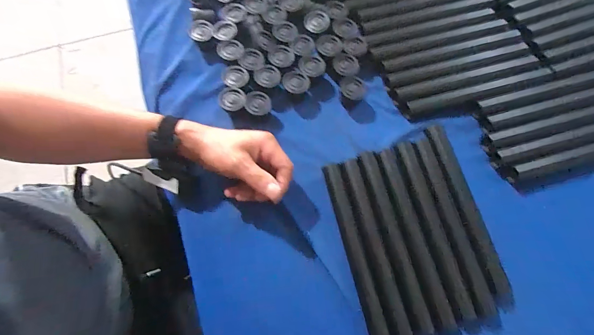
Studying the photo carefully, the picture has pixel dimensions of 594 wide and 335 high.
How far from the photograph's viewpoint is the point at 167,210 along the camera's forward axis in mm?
485

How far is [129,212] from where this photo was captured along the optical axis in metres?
0.464

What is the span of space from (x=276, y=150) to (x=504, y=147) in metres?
0.313

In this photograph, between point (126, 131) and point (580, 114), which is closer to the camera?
point (126, 131)

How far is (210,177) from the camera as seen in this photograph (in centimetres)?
38.1

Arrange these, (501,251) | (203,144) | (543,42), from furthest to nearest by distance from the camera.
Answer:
(543,42)
(501,251)
(203,144)

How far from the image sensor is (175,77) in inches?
17.85

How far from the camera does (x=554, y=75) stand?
43.4 centimetres

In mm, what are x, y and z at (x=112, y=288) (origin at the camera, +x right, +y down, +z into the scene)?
(-225, 147, 359)

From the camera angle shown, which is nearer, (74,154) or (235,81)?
(74,154)

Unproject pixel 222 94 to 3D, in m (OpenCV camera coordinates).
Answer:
(-0.105, -0.102, 0.414)

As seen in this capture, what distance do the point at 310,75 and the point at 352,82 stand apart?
61 mm

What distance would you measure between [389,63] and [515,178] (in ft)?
0.766

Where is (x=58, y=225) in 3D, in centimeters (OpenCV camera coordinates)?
(-28.5, 6.9, 35.2)

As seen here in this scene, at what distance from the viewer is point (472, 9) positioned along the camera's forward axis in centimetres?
47.7

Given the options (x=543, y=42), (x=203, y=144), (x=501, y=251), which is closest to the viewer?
(x=203, y=144)

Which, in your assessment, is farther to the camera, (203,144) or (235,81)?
(235,81)

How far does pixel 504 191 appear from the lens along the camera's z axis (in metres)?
0.394

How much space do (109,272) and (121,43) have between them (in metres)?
1.420

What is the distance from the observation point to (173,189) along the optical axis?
37.8 centimetres

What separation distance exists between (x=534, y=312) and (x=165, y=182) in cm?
47.0

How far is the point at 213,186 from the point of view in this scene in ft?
1.260

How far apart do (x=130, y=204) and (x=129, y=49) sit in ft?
4.219
